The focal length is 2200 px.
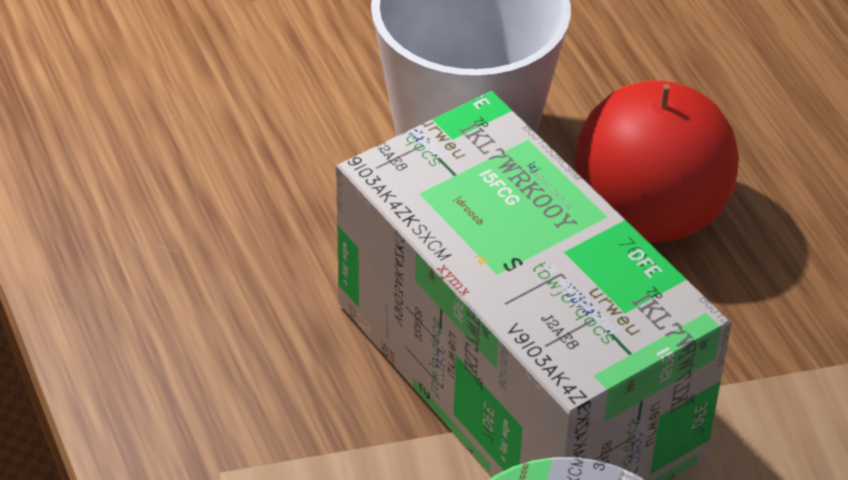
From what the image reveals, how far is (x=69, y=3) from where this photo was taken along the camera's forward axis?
0.923m

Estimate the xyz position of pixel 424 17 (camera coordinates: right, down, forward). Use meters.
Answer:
(0.000, -0.086, 0.850)

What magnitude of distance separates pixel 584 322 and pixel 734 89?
218 millimetres

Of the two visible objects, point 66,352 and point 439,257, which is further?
point 66,352

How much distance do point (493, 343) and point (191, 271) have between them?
0.159 m

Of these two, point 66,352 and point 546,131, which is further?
point 546,131

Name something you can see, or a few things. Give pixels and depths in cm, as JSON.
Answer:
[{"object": "box", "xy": [524, 300], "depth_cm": 71.6}]

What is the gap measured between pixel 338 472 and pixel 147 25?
0.246 m

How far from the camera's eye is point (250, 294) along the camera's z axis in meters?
0.816

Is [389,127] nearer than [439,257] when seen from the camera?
No

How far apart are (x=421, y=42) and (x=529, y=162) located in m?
0.116

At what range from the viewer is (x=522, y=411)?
0.714m

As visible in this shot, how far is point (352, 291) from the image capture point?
2.606 ft

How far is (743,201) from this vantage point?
852 millimetres

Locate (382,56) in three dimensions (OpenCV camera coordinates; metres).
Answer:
(-0.015, -0.068, 0.816)

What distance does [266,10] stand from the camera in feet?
3.027

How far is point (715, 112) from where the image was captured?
81.3 cm

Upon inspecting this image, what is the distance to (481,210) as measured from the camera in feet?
2.438
